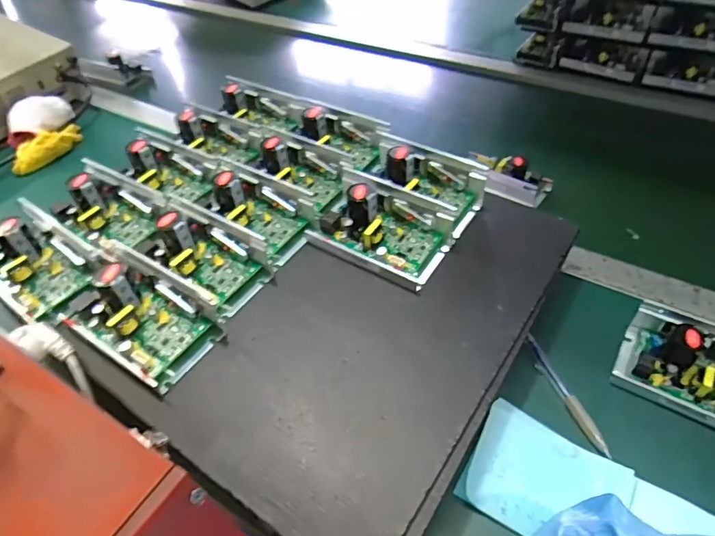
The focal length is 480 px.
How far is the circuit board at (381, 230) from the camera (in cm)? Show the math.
Edge pixels: (333, 206), (444, 257)
Real size ≈ 12.1 cm
Apparent size = sqrt((444 - 333)^2 + (257 - 206)^2) = 122 px
Distance from the camera = focal length * real size / apparent size = 480 * 12.1 / 122 = 47.6 cm
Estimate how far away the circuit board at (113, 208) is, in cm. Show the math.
Edge pixels: (66, 188), (156, 232)
Real size ≈ 10.5 cm
Apparent size = sqrt((156 - 66)^2 + (232 - 188)^2) = 100 px
Distance from the camera = focal length * real size / apparent size = 480 * 10.5 / 100 = 50.4 cm
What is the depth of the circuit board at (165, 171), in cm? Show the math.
Edge pixels: (125, 149), (211, 182)
Real size ≈ 10.4 cm
Apparent size = sqrt((211 - 125)^2 + (182 - 149)^2) = 92 px
Distance from the camera = focal length * real size / apparent size = 480 * 10.4 / 92 = 54.3 cm
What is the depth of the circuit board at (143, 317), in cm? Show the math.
Edge pixels: (100, 246), (223, 336)
Real size ≈ 13.2 cm
Apparent size = sqrt((223 - 100)^2 + (336 - 246)^2) = 152 px
Distance from the camera = focal length * real size / apparent size = 480 * 13.2 / 152 = 41.7 cm
